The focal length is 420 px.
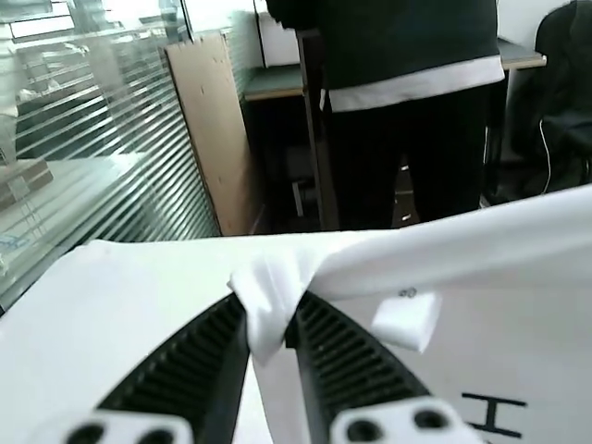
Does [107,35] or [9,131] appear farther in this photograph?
[107,35]

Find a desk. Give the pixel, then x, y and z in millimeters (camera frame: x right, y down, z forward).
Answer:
(277,83), at (-92, -686, 2085)

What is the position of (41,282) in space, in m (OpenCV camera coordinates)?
(-0.409, 0.098, 0.674)

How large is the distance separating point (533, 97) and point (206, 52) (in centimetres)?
146.2

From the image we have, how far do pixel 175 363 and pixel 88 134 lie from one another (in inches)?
36.89

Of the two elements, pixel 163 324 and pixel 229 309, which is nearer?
pixel 229 309

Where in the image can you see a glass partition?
(83, 156)

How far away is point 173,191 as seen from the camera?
1260 millimetres

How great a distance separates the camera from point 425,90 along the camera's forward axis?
103.4 cm

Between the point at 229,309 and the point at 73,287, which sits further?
the point at 73,287

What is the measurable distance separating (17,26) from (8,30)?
0.075ft

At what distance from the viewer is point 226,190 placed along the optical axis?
5.540 ft

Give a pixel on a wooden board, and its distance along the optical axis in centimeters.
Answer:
(214, 139), 158.6 centimeters

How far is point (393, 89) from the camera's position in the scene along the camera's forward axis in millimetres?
1045

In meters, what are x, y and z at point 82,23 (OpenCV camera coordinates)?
(-0.458, -0.426, 0.901)

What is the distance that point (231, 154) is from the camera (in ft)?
5.813

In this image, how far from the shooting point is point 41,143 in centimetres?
77.0

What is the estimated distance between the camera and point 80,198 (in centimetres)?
85.9

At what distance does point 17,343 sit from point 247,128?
63.20 inches

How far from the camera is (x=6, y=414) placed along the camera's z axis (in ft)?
1.472
